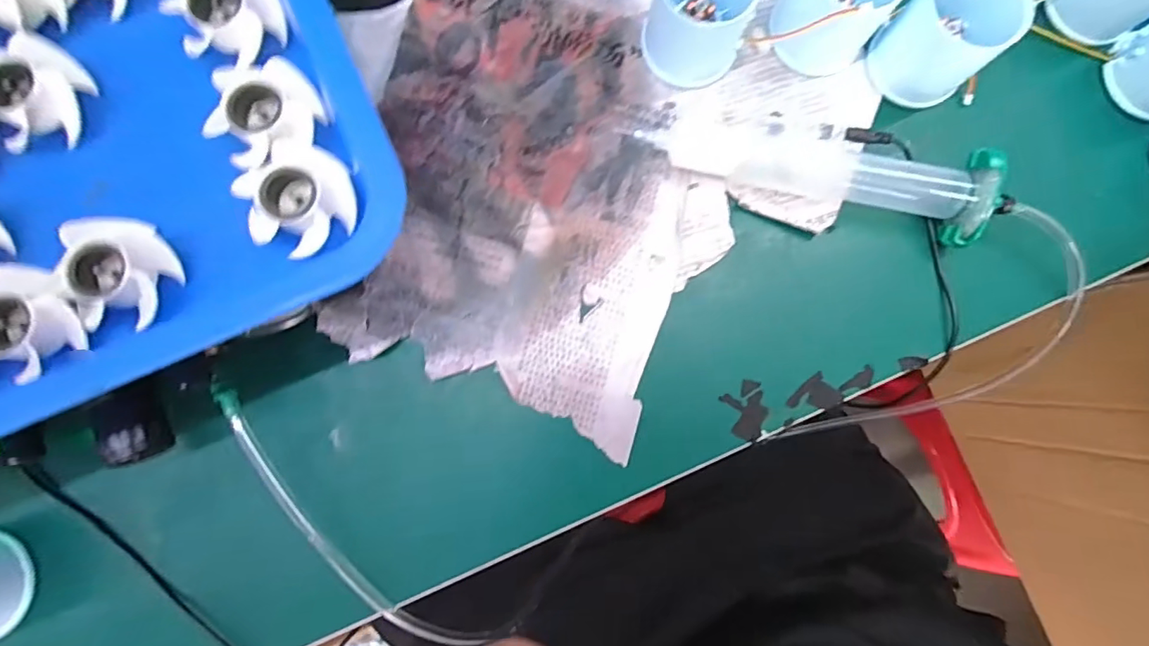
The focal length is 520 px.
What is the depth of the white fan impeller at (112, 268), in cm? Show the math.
Edges: (55, 272), (185, 272)
True span ≈ 5.2 cm
Apparent span = 185 - 55 = 130 px
Depth = focal length · true span / apparent span = 520 · 5.2 / 130 = 20.8 cm
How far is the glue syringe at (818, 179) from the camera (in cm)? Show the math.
Edges: (631, 134), (1005, 170)
True span ≈ 20.3 cm
Apparent span = √((1005 - 631)² + (170 - 134)²) = 376 px
Depth = focal length · true span / apparent span = 520 · 20.3 / 376 = 28.1 cm
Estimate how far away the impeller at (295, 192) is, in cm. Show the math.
Edges: (274, 146), (319, 249)
True span ≈ 4.6 cm
Apparent span = √((319 - 274)² + (249 - 146)²) = 112 px
Depth = focal length · true span / apparent span = 520 · 4.6 / 112 = 21.4 cm
